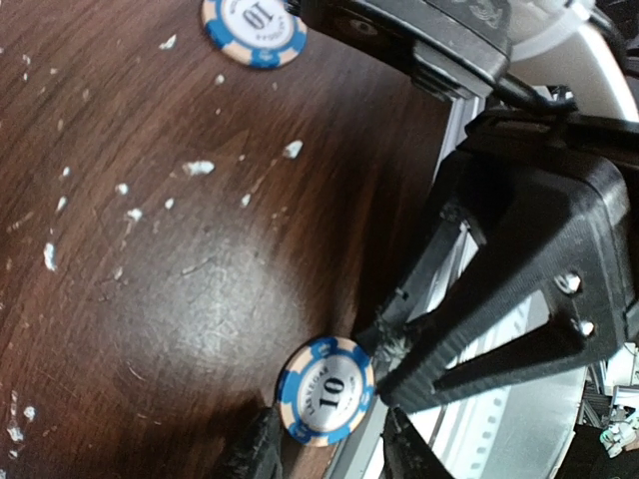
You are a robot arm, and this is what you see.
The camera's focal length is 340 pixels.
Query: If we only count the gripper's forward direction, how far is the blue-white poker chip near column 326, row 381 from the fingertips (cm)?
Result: 1.6 centimetres.
